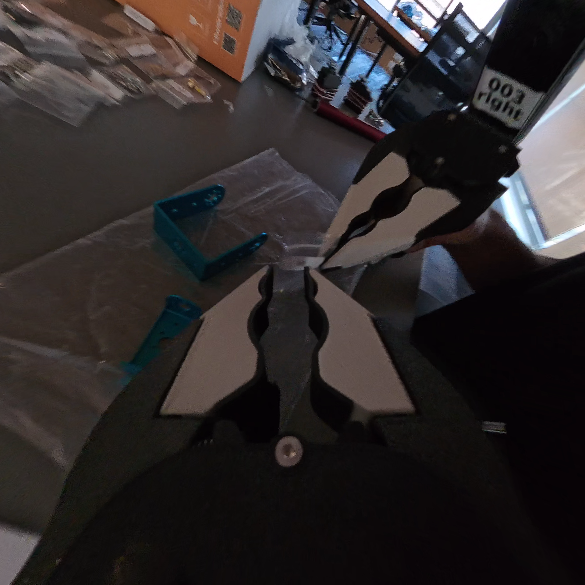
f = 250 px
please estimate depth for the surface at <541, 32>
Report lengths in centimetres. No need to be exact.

12

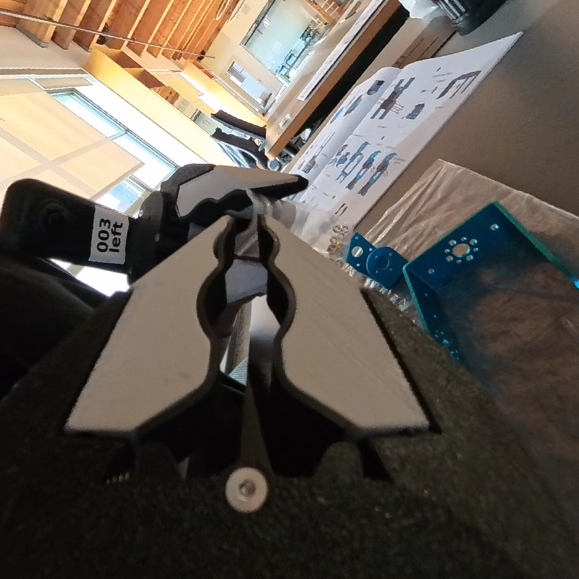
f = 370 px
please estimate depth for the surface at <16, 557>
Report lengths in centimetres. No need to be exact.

5

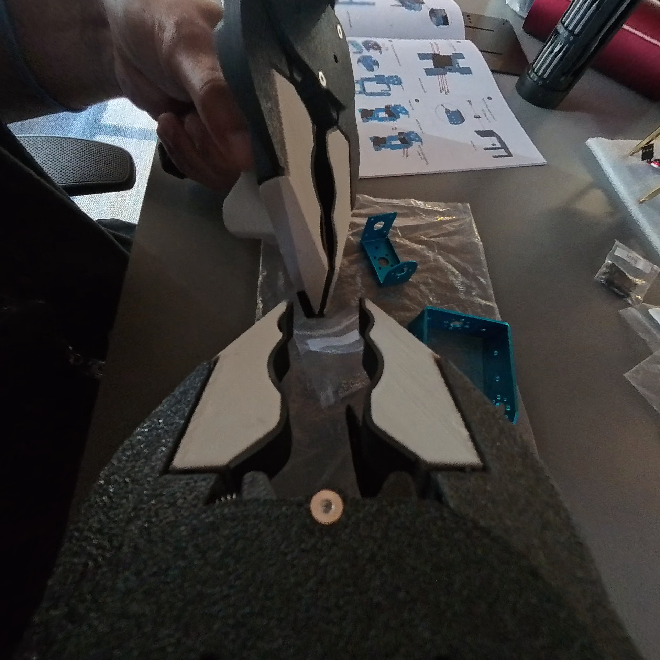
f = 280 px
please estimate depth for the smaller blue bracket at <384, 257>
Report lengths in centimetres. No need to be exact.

21

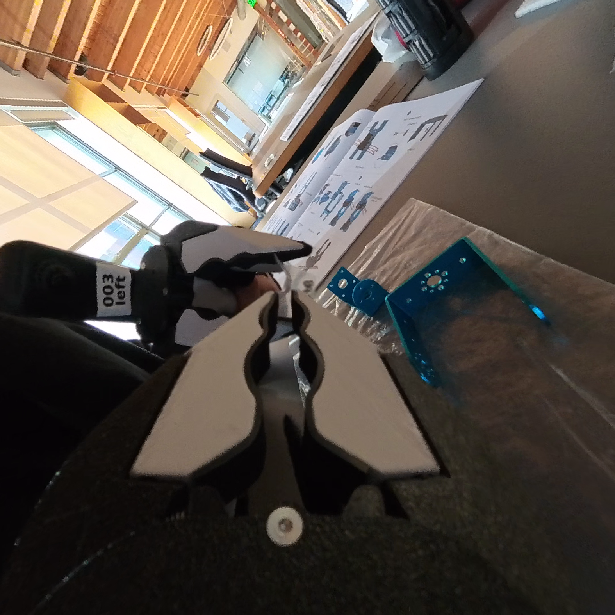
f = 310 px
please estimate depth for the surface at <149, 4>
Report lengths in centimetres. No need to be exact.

484

